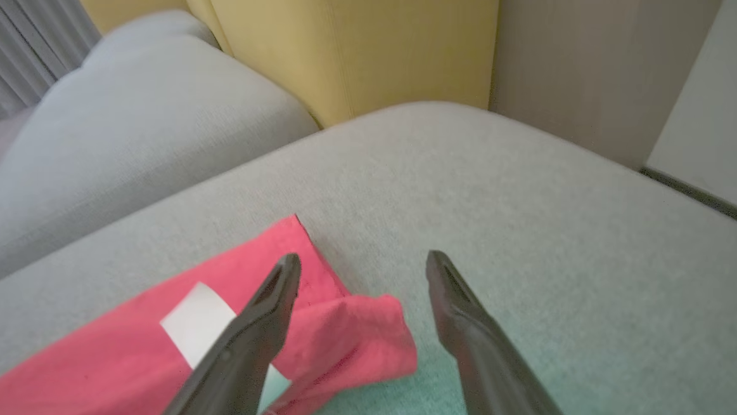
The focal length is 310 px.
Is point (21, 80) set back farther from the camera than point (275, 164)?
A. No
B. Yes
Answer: B. Yes
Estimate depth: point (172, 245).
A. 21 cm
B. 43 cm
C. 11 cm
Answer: A. 21 cm
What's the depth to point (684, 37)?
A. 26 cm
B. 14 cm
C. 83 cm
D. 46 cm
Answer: D. 46 cm
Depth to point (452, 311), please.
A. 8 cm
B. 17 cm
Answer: A. 8 cm
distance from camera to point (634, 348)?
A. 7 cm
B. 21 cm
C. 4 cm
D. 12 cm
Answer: D. 12 cm
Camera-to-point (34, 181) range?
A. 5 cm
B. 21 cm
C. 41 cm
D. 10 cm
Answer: C. 41 cm
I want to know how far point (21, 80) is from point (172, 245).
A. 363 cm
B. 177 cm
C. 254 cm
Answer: A. 363 cm
